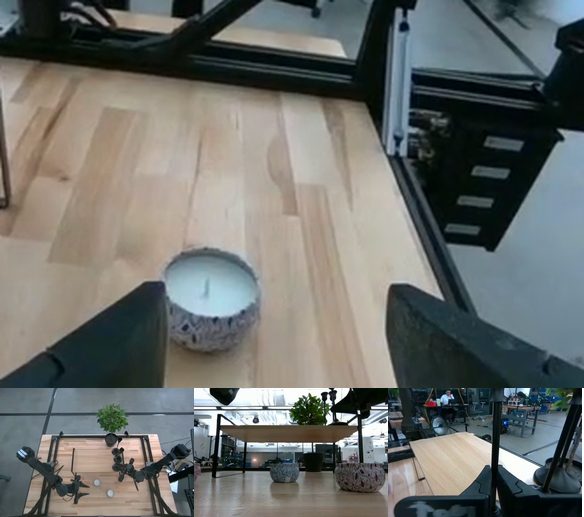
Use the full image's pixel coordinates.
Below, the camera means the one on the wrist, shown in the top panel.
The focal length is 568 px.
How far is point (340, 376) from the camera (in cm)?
33.4
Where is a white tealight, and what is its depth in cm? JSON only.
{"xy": [212, 299], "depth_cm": 32.4}
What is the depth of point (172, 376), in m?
0.317
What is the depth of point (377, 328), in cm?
36.8
